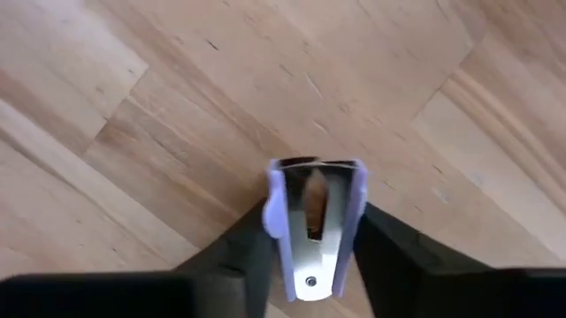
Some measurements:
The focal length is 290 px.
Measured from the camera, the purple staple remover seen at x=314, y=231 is 9.4 cm away.
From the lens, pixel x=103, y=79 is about 10.6 cm away.
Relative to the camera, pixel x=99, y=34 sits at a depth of 10.4 cm.
